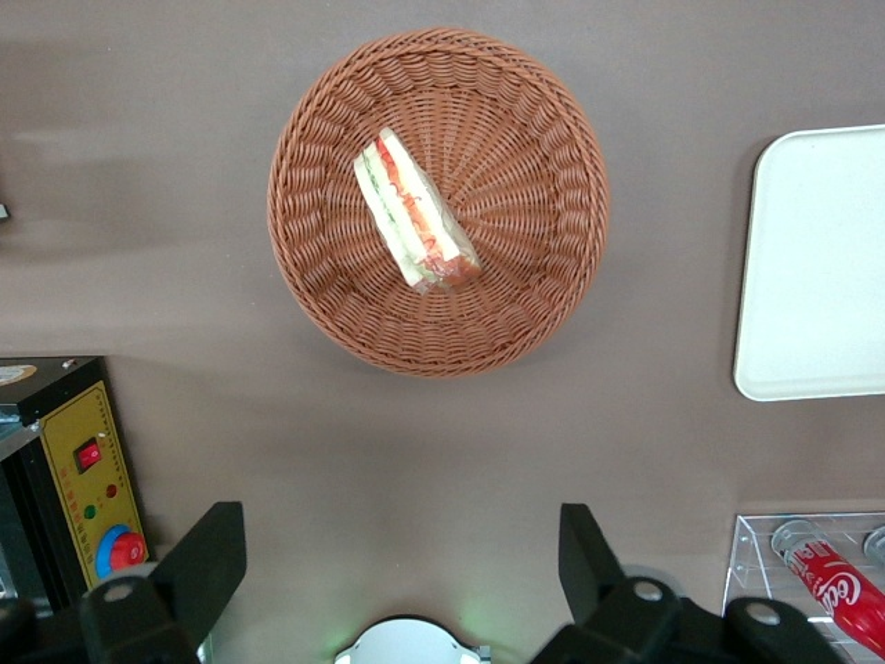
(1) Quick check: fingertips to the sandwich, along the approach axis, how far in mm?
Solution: 272 mm
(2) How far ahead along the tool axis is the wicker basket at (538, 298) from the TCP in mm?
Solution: 353 mm
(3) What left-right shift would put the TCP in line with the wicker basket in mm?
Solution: Right 101 mm
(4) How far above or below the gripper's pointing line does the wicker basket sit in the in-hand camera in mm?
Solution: Up 33 mm
